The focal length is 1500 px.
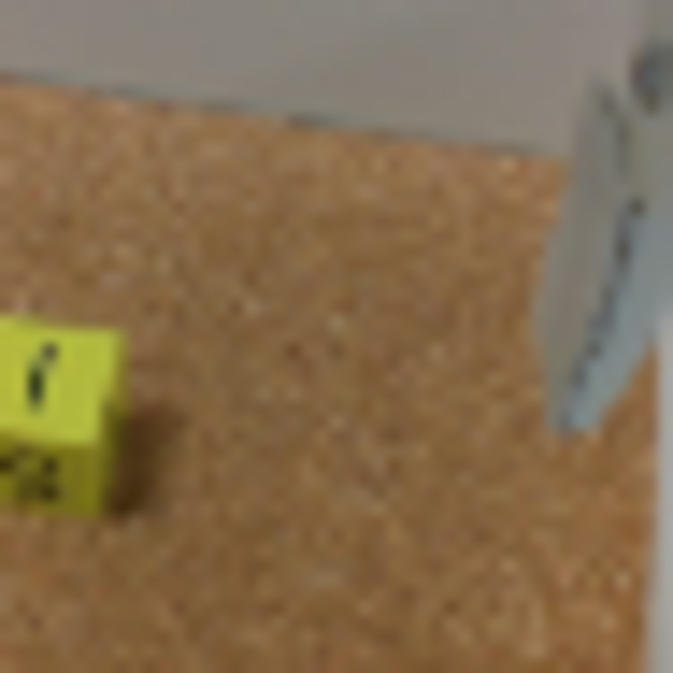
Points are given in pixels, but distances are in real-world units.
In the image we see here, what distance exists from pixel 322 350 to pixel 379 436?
32 mm

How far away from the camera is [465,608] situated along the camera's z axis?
383 millimetres

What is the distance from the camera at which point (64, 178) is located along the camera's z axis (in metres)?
0.456

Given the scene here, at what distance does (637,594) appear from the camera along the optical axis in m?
0.389

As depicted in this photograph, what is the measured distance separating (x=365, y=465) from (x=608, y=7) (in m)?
0.157

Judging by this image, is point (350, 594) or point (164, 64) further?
point (164, 64)

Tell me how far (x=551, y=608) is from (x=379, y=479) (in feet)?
0.182

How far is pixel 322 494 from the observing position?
399 mm

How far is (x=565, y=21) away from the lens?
0.454 metres

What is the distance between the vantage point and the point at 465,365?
0.428 metres

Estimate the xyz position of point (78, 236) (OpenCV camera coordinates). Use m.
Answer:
(-0.077, -0.030, 0.444)

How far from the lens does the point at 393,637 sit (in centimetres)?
37.7

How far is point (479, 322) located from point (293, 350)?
5.5cm

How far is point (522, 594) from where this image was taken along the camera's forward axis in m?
0.387

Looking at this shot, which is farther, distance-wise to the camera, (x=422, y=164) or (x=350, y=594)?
(x=422, y=164)

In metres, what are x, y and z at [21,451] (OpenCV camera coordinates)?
(-0.077, 0.028, 0.366)

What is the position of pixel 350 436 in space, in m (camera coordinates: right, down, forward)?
(0.004, 0.027, 0.411)

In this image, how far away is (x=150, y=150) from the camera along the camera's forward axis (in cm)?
46.6

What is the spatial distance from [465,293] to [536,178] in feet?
0.169

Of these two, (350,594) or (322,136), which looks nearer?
(350,594)
